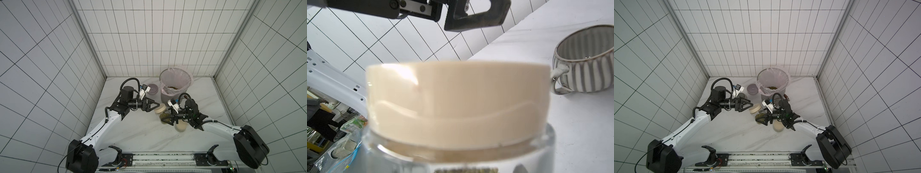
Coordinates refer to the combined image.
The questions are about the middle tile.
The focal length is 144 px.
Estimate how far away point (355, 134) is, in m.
0.744
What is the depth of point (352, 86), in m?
0.351
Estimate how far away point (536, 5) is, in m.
0.598
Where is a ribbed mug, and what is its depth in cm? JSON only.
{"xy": [593, 59], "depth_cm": 21.2}
